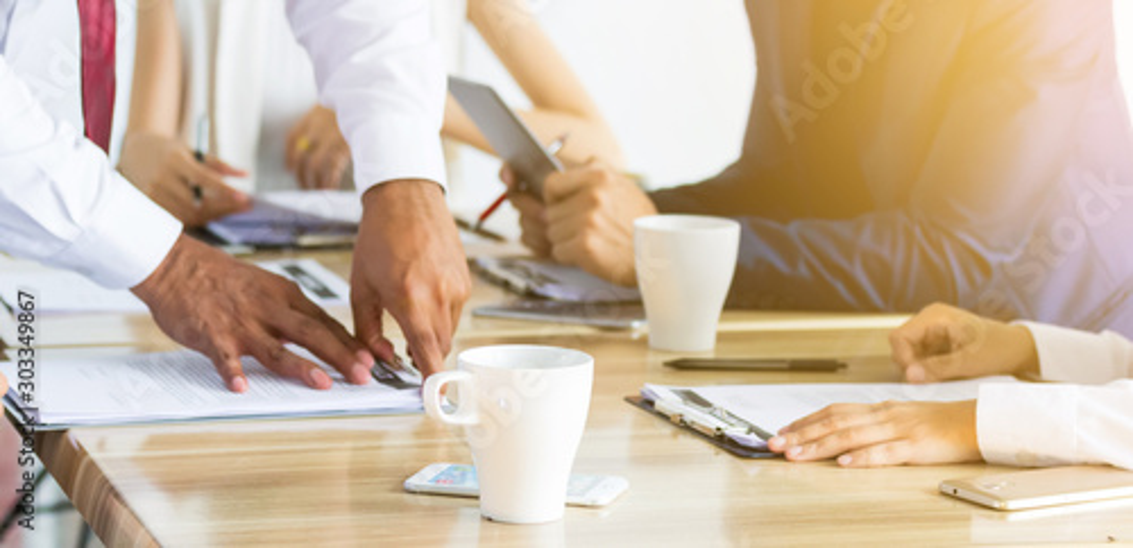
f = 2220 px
Now find how far the clipboard seen at (703,435) is from the smartphone on table seen at (472,485). Measure in feet. Use a full sentence.
distance from the smartphone on table seen at (472,485) to the clipboard seen at (703,435) is roughly 0.7 feet
Set the gripper width for the white coffee cup seen at (517,424): how wide is it in feet? Use a full sentence.
The real-world width of the white coffee cup seen at (517,424) is close to 0.3 feet.
how long the smartphone on table seen at (472,485) is in feet? Use a full sentence.
The estimated length of the smartphone on table seen at (472,485) is 0.5 feet.
Longest side of the paper document seen at (805,399) — how long in feet? Use a full sentence.
The maximum extent of the paper document seen at (805,399) is roughly 0.9 feet.
How far off is the paper document seen at (805,399) from whoever took this picture in feet? Use a full sentence.
The z-distance from the camera to the paper document seen at (805,399) is 5.4 feet.
camera to the clipboard seen at (703,435) distance pls
Measure in feet. Use a full sentence.
The distance between the camera and the clipboard seen at (703,435) comes out to 5.1 feet.
